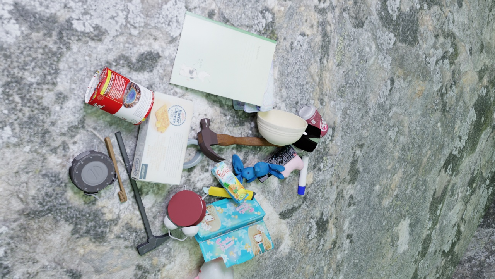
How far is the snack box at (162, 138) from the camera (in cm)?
84.6
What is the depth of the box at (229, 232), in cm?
99.5
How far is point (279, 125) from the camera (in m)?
1.009
